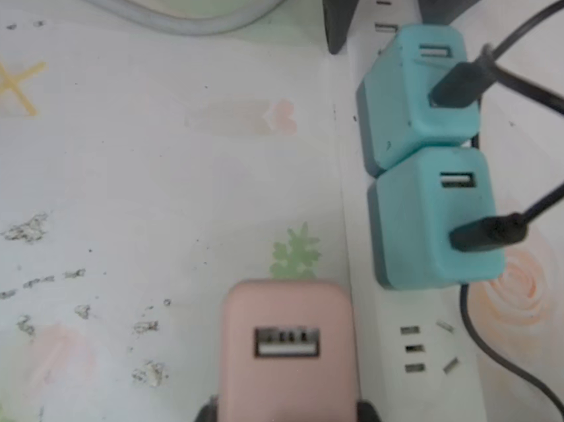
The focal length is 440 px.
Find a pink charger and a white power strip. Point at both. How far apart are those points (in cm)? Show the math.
Pink charger: pixel (290, 363), depth ~ 8.2 cm
White power strip: pixel (417, 353), depth ~ 15.2 cm
Gap in the image plane ~ 5.1 cm
Depth gap = 15.2 - 8.2 = 7.0 cm
Straight-line distance = sqrt(gap in the image plane**2 + depth gap**2) = sqrt(5.1**2 + 7.0**2) = 8.7 cm
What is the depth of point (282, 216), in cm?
19.5
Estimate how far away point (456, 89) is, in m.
0.135
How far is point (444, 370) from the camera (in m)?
0.151
